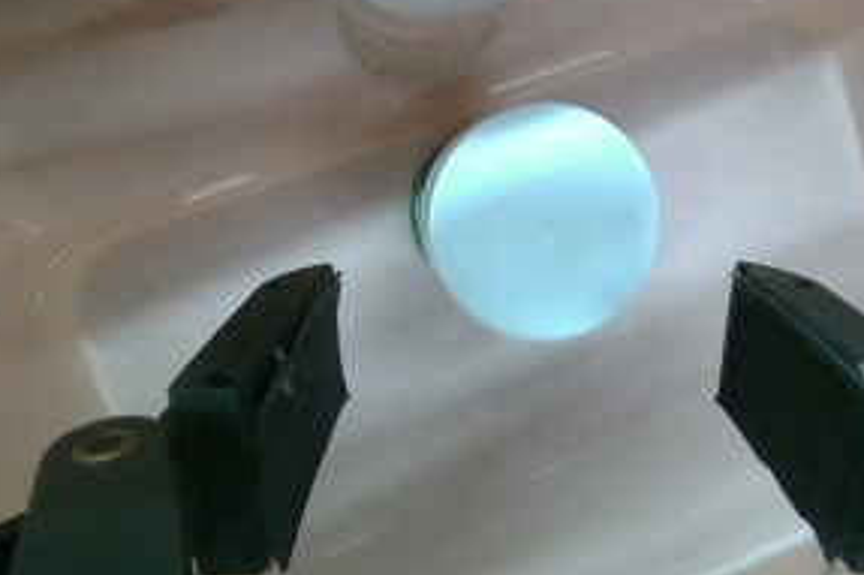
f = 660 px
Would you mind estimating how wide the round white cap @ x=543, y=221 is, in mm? Roughly 40 mm.
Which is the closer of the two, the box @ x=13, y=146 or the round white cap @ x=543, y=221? The round white cap is nearer.
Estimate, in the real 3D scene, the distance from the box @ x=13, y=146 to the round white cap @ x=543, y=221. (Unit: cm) 12.0 cm
